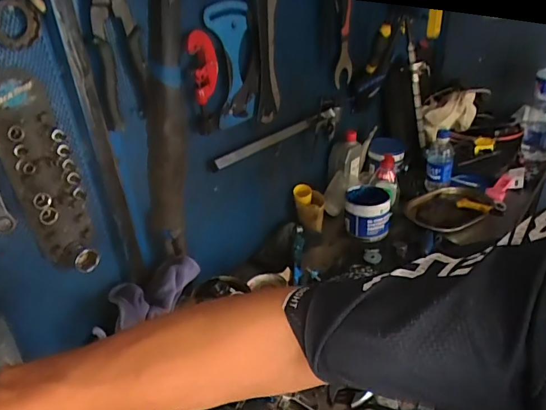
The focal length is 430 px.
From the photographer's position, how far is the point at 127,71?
57.4cm

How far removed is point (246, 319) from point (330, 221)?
730 mm

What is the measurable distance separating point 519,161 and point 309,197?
0.633 m

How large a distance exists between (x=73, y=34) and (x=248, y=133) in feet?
1.141

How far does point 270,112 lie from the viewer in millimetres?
844

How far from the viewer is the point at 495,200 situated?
1.050 m

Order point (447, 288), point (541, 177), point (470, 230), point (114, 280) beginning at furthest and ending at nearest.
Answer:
point (541, 177) > point (470, 230) > point (114, 280) > point (447, 288)

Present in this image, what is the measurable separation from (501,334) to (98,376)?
28.3 cm

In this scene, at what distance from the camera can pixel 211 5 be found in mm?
702

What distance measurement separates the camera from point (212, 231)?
825mm

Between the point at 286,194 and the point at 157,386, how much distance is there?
2.256 feet

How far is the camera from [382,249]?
3.126 ft

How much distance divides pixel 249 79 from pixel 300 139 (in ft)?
0.753

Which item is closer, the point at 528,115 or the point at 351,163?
the point at 351,163

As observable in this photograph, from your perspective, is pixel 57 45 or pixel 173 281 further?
pixel 173 281

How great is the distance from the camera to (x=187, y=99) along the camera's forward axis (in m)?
0.677

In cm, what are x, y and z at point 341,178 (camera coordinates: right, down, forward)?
(16.1, -6.3, 102.1)

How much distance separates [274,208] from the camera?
0.940 metres

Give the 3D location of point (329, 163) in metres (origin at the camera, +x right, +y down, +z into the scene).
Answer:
(0.147, -0.107, 1.117)

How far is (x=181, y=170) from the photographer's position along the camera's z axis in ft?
1.371

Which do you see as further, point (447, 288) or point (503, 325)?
point (447, 288)

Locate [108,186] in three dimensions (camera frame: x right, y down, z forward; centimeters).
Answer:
(-22.4, -2.6, 59.4)

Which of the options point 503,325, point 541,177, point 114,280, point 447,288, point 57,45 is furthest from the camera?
point 541,177
